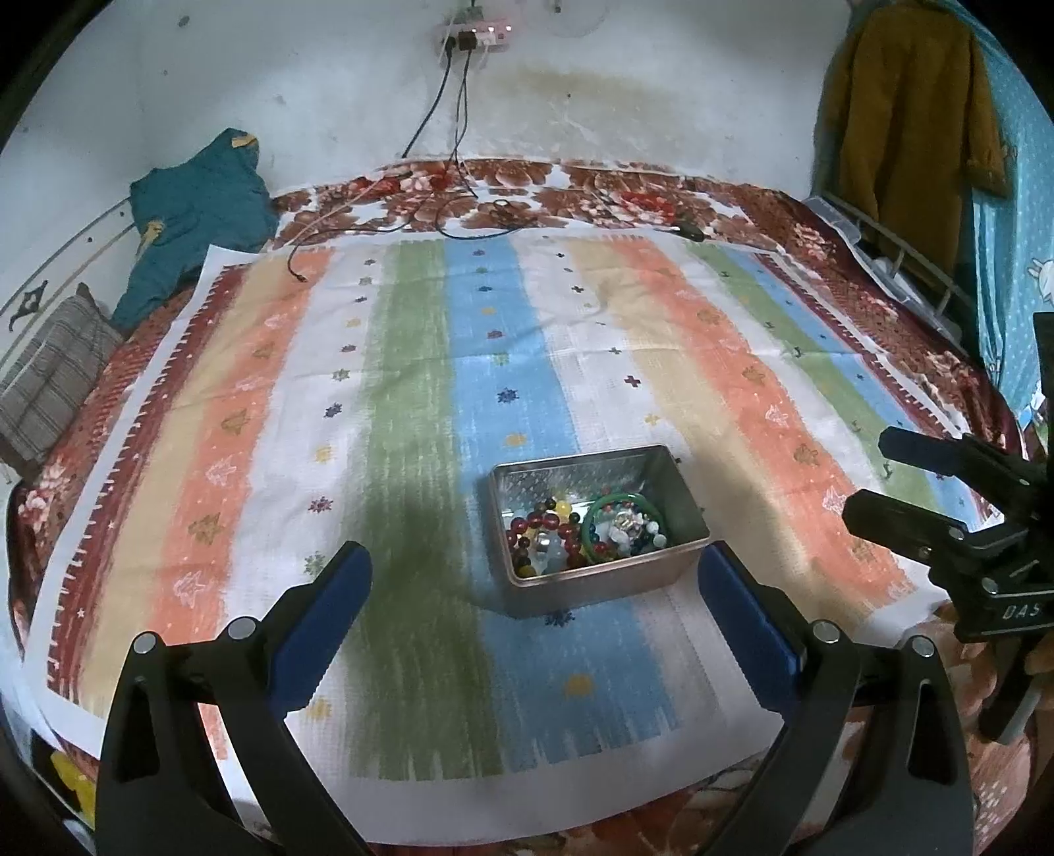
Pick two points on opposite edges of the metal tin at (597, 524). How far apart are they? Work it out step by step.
Actual span ≈ 11.0 cm
Opposite edges: (588, 453), (607, 599)
Apparent span = √((607 - 588)² + (599 - 453)²) = 147 px
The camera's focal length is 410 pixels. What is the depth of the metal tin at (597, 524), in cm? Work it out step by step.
Distance from the camera = focal length · actual span / apparent span = 410 · 11.0 / 147 = 30.7 cm
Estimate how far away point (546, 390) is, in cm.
43.9
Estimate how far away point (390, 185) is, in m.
0.829
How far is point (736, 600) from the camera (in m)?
0.085
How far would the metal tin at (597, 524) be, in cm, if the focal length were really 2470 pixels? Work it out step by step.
Distance from the camera = focal length · actual span / apparent span = 2470 · 11.0 / 147 = 184.8 cm
